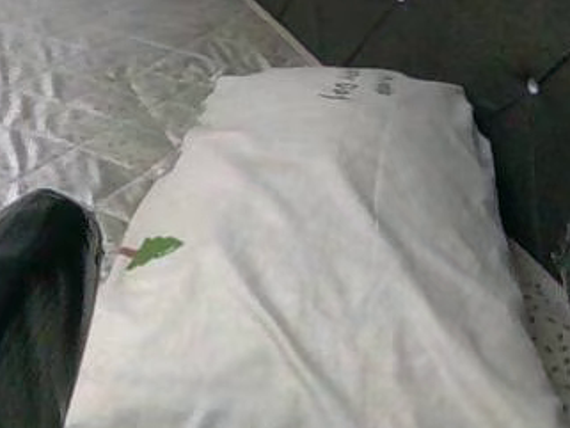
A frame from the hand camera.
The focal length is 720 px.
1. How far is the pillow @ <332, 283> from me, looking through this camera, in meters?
0.475
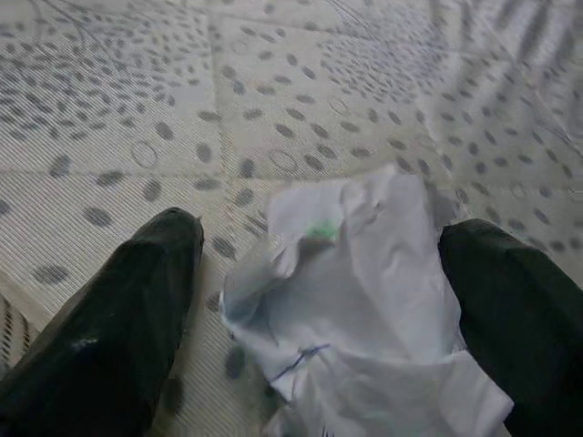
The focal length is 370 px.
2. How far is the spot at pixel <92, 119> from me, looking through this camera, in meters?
0.125
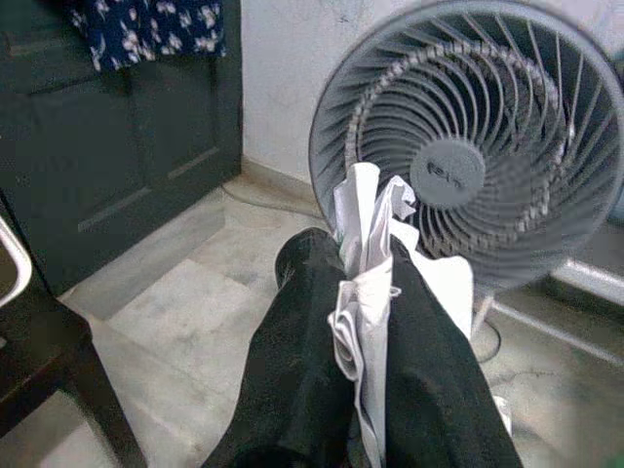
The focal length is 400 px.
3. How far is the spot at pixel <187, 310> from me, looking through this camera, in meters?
1.007
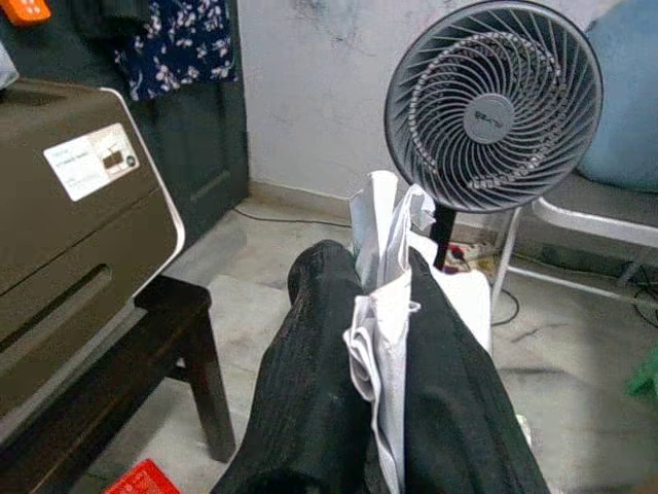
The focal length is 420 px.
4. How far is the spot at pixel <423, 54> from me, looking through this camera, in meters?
0.505
